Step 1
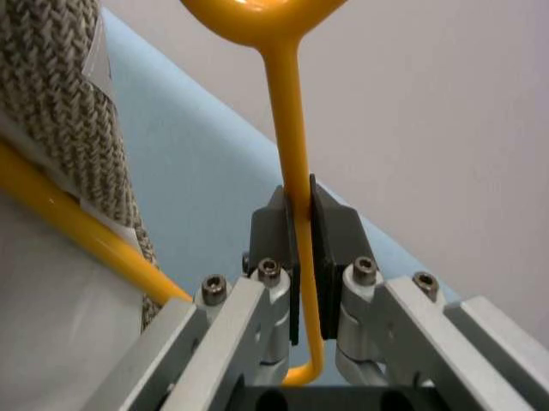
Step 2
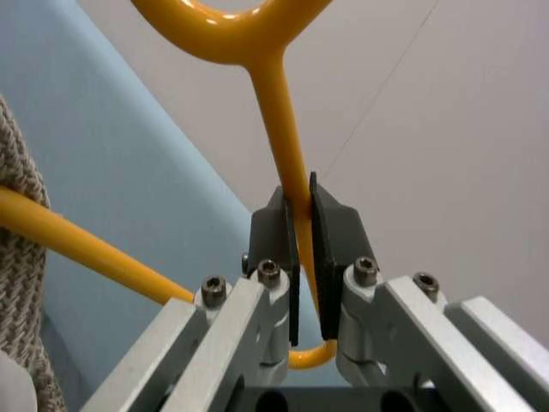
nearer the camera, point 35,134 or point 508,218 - Point 508,218.
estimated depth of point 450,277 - 55.4 cm.
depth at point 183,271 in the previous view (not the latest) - 51.4 cm.
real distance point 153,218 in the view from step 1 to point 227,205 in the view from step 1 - 14.5 cm.
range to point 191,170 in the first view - 50.8 cm.
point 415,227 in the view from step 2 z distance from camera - 57.1 cm.
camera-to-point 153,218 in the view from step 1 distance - 51.9 cm.
